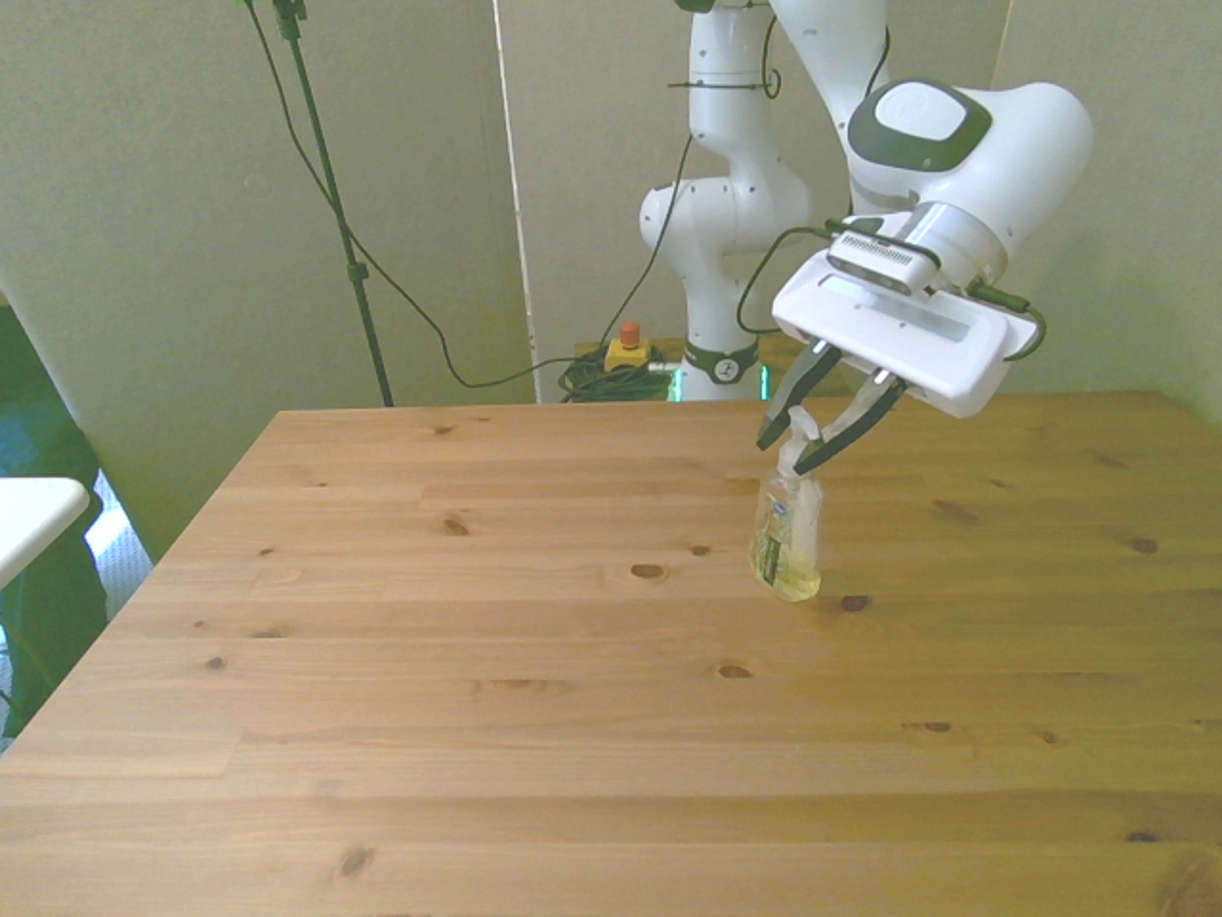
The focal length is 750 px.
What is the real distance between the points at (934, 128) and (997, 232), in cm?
9.3
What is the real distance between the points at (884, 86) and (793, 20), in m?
0.17
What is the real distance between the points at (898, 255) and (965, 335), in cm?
8.5
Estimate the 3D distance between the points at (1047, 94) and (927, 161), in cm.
9.8
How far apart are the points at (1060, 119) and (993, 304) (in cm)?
14.6
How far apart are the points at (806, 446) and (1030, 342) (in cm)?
16.7
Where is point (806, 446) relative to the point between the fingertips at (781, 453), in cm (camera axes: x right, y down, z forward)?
1.4, -0.6, -2.3
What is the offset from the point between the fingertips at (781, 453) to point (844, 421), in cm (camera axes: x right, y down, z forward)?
4.0, -2.4, -3.3
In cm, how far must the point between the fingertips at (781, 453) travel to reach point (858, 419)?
6.4
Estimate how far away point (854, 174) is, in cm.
62.7
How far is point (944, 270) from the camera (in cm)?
55.1
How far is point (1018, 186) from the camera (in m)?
0.55
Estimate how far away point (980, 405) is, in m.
0.53
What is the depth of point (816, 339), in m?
0.62
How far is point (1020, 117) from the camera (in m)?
0.56
